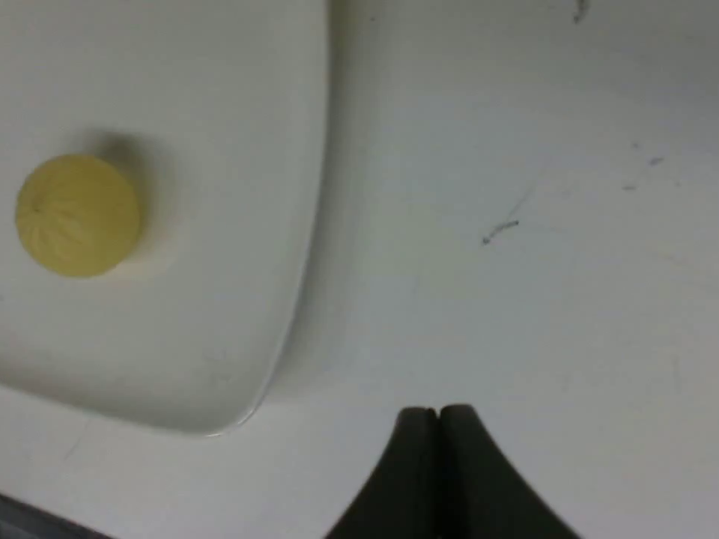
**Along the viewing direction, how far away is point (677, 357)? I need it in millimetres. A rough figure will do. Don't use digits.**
two hundred forty millimetres

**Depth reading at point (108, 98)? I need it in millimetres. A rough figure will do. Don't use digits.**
three hundred thirty-nine millimetres

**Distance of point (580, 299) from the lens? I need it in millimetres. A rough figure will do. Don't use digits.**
two hundred fifty-four millimetres

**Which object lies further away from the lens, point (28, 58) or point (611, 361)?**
point (28, 58)

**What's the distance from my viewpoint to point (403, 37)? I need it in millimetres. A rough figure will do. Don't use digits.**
two hundred eighty-four millimetres

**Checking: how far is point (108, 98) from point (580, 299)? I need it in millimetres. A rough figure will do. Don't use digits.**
two hundred forty millimetres

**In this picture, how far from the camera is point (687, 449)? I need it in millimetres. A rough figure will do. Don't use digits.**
two hundred thirty-eight millimetres

